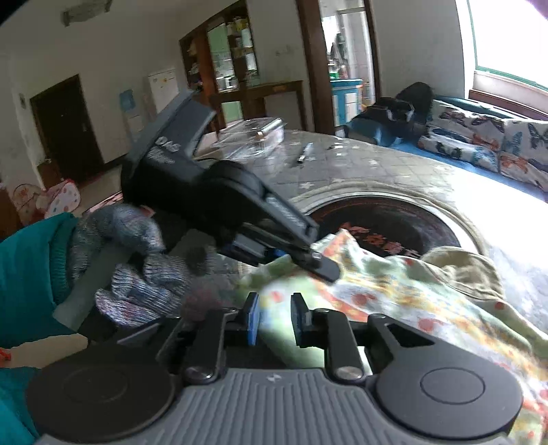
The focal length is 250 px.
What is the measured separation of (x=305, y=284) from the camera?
0.22 m

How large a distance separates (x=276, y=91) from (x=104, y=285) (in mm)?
2719

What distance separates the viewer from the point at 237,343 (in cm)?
9.0

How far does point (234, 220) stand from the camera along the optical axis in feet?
0.54

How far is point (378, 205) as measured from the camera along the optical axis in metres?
0.37

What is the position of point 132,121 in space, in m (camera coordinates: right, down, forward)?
(-2.562, -2.091, 3.715)

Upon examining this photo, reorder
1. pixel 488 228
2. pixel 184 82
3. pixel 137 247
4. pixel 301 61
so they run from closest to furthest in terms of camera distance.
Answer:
pixel 137 247 → pixel 488 228 → pixel 301 61 → pixel 184 82

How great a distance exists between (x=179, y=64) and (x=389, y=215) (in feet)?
16.58

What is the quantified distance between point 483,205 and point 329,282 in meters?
0.34

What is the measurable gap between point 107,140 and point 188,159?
483.9 centimetres

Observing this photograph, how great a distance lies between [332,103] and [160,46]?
348.3 centimetres

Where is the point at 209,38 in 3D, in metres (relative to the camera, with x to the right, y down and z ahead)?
(-1.129, -3.450, 3.324)

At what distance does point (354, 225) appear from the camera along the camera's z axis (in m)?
0.34

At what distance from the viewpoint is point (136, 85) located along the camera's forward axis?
3.46 meters

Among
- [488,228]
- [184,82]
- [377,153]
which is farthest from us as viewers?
[184,82]

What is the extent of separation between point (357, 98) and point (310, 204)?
3.65m

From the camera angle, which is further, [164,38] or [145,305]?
[164,38]

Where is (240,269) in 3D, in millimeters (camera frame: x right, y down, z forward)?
(-39, 38, 296)

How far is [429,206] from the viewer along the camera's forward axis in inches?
13.72

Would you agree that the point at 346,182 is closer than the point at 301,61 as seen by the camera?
Yes

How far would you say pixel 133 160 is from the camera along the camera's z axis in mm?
135

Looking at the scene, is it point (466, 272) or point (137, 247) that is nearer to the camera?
point (137, 247)

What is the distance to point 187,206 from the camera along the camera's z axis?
0.524 feet
